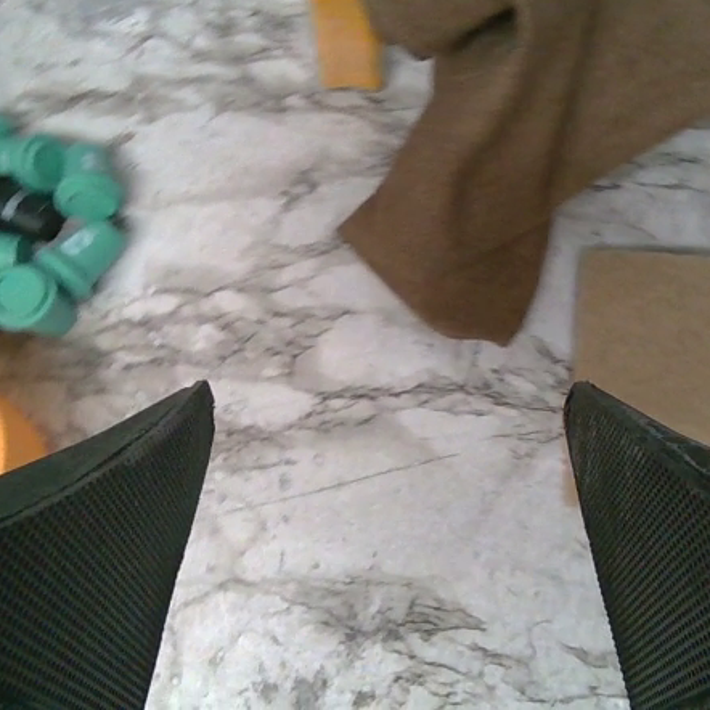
- Is my end effector aligned on the small amber bottle inside 3 centimetres? Write 1 for yes and 0 for no.
- 0
- What is the current distance between the fingertips and the brown cloth at pixel (579,50)? [centimetres] No need to be exact.
- 24 centimetres.
- How far ahead of the fingertips, along the approach axis, is the small amber bottle? [centimetres] No need to be exact.
- 30 centimetres.
